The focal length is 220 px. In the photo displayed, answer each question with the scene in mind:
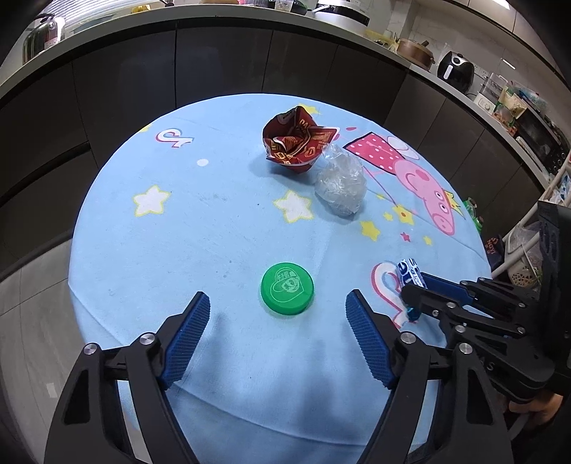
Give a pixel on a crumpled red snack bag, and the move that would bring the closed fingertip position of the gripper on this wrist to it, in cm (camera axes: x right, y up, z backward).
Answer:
(296, 139), offset (1.9, 14.9, -10.1)

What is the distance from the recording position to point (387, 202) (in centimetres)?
23.6

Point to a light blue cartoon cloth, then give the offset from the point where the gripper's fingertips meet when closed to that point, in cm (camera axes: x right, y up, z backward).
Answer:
(178, 232), offset (-8.1, 4.1, -3.2)

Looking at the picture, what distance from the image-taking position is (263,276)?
0.15m

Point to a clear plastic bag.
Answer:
(341, 184)

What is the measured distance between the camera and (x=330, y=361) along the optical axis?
0.13 meters

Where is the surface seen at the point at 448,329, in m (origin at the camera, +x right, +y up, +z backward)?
(0.106, -0.056, -0.100)

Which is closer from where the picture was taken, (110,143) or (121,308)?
(121,308)

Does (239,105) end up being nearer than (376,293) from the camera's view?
No

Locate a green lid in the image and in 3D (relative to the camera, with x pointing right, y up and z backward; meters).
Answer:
(287, 293), at (0.005, -0.035, -0.144)

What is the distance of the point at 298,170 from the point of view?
0.22 m

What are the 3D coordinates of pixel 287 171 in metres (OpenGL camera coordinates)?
(0.008, 0.074, -0.231)

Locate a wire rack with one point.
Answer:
(516, 257)

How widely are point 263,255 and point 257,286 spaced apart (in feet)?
0.09

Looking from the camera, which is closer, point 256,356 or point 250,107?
point 256,356

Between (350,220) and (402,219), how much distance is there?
0.07 m

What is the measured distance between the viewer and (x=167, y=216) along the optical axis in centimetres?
16.9

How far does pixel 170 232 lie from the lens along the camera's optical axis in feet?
0.53

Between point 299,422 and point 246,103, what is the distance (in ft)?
1.40

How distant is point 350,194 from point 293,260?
0.08 m

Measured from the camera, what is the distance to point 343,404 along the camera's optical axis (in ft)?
0.36

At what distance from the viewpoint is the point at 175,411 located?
89mm
